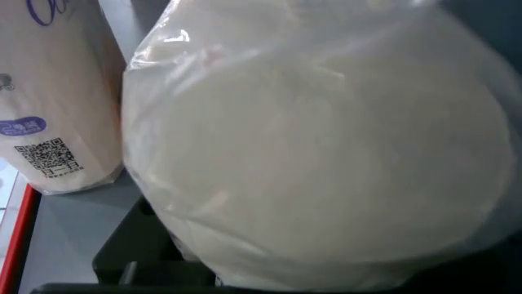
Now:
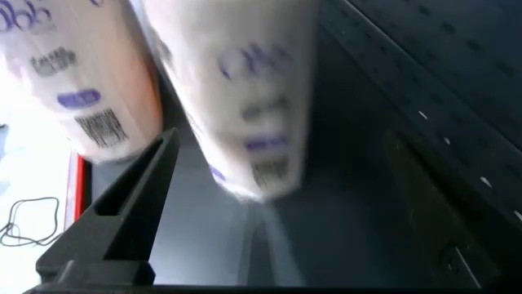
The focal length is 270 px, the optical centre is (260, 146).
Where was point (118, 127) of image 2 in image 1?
[70, 159]
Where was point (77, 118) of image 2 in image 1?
[16, 146]
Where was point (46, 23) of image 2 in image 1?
out of view
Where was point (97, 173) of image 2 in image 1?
[45, 204]
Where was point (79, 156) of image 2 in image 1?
[29, 184]
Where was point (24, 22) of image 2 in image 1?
out of view
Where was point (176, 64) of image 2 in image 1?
moved
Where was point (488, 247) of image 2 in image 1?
on the gripper
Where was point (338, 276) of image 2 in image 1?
out of view
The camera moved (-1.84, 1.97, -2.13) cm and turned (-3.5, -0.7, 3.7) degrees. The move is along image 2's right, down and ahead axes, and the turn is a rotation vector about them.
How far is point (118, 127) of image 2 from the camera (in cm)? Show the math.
Match in image 1: (70, 159)
Lens distortion: small
Without the rotation = (70, 159) rotated by (3.5, 0.7, -3.7) degrees = (76, 154)
Disparity in x = 76 - 118 = -42 px
Pixels from centre = 76 - 260 = -184 px
Depth = (focal length * move right - pixels from centre * move ahead) / disparity = (270 * (-1.84) - (-184) * (-2.13)) / (-42) = (-496.8 - 391.92) / (-42) = -888.72 / (-42) = 21.2 cm
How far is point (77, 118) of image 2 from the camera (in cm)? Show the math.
Match in image 1: (16, 146)
Lens distortion: small
Without the rotation = (16, 146) rotated by (3.5, 0.7, -3.7) degrees = (22, 145)
Disparity in x = 22 - 77 = -55 px
Pixels from centre = 22 - 260 = -238 px
Depth = (focal length * move right - pixels from centre * move ahead) / disparity = (270 * (-1.84) - (-238) * (-2.13)) / (-55) = (-496.8 - 506.94) / (-55) = -1003.74 / (-55) = 18.2 cm
